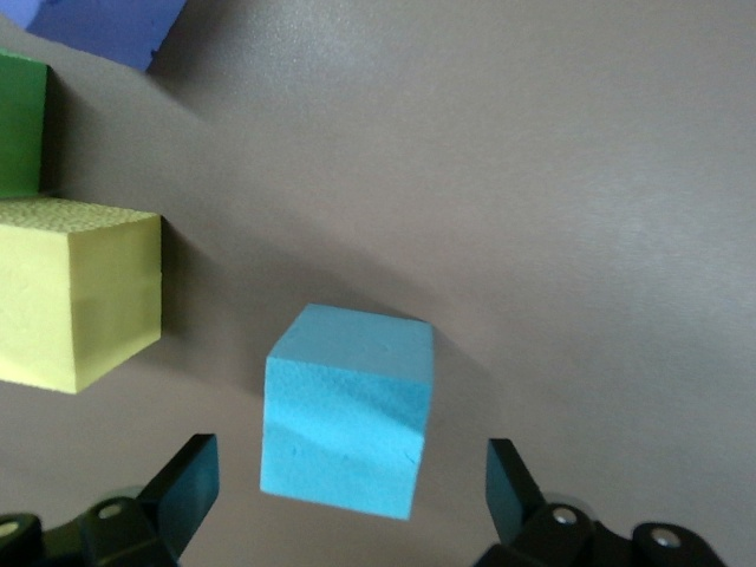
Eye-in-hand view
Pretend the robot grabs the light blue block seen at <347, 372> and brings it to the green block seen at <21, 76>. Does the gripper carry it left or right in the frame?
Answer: left
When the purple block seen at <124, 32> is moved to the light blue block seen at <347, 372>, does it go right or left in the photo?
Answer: right
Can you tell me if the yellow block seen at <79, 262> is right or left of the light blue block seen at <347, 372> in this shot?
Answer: left
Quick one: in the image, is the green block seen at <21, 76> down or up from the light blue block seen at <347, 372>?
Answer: up
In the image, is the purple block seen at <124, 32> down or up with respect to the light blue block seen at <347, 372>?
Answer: up
